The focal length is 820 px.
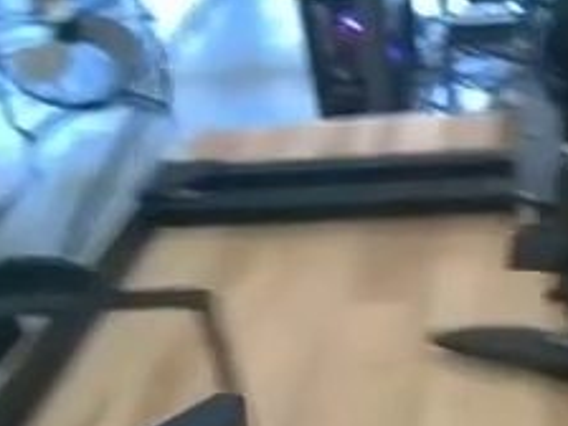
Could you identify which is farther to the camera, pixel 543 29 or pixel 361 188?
pixel 361 188

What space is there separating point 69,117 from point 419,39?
4.788ft

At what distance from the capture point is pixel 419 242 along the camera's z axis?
24.14 inches

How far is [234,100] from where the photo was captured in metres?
3.08

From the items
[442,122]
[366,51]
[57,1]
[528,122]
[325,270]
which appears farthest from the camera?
[57,1]

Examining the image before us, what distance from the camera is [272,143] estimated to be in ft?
2.60

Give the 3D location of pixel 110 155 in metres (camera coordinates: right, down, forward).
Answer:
(-0.586, -0.191, 3.023)

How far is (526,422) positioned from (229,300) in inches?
9.63

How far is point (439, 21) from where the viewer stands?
8.970 ft

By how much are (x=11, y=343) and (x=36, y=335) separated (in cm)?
4.7

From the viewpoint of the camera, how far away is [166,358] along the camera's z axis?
1.832 feet

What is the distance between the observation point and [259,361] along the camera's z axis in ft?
1.75

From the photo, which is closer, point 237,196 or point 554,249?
point 554,249

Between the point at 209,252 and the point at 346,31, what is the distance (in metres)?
1.83

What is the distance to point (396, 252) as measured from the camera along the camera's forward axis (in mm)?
606

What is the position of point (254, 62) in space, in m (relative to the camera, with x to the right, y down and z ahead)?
(-0.099, -0.585, 3.350)

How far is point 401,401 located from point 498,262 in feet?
0.49

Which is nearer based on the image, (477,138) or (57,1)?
(477,138)

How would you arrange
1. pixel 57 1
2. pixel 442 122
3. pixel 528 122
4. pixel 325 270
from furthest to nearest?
pixel 57 1
pixel 442 122
pixel 528 122
pixel 325 270

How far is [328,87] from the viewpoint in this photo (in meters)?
2.45

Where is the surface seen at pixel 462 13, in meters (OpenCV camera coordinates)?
(0.593, -0.656, 2.717)

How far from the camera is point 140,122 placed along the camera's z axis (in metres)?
3.21

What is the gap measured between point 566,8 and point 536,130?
0.494 ft
